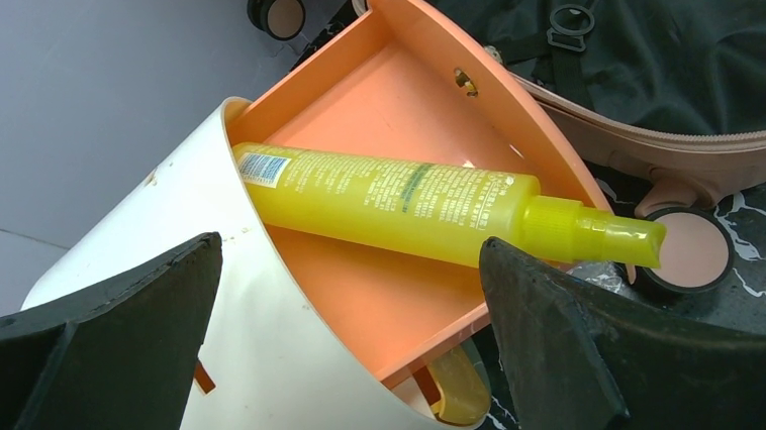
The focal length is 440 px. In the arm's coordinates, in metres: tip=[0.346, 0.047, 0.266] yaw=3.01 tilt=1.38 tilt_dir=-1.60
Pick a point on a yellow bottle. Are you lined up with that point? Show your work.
Yellow bottle: pixel (418, 208)
Where the gripper would land if lowered vertically: (421, 291)
Error right in the picture ≈ 0.016 m
Error up in the picture ≈ 0.021 m
Picture right, in the arm's axes = (cos(yaw), sin(yaw)) = (cos(3.01), sin(3.01)) = (-0.991, 0.131)
Picture up, in the arm's axes = (-sin(yaw), cos(yaw)) = (-0.131, -0.991)
Move = error right · picture right + error up · picture up = 0.016 · (-0.991, 0.131) + 0.021 · (-0.131, -0.991) = (-0.019, -0.019) m
Target = tip + move = (0.346, 0.047) + (-0.019, -0.019) = (0.327, 0.028) m
Length of the move = √((-0.019)² + (-0.019)²) = 0.027 m
Lined up (within 0.02 m)? 0.027 ≥ 0.02, so no
